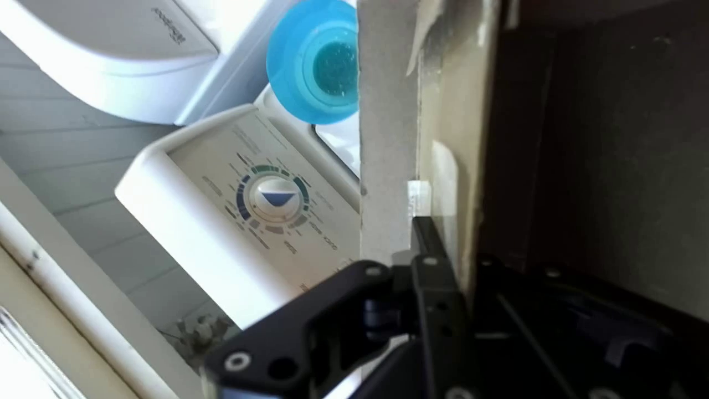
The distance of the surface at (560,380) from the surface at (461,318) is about 2.4 centimetres.
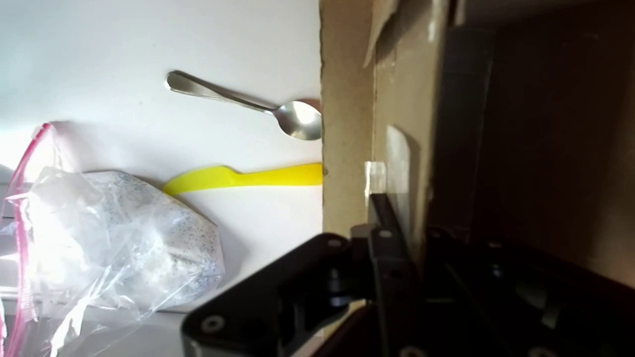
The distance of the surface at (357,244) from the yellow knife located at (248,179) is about 26.7 centimetres.
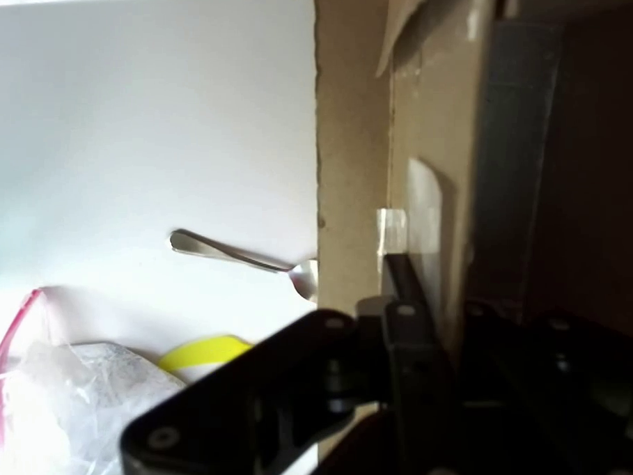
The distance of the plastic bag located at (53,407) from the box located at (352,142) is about 35.1 centimetres.
